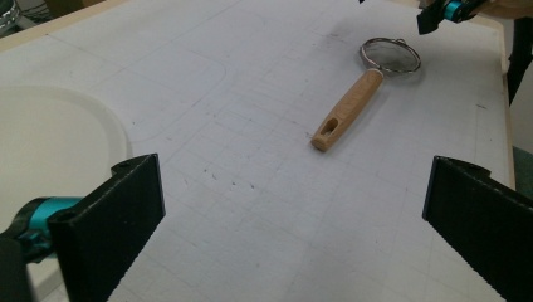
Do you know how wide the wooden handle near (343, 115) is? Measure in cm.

2.1 centimetres.

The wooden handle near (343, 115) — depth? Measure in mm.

243 millimetres.

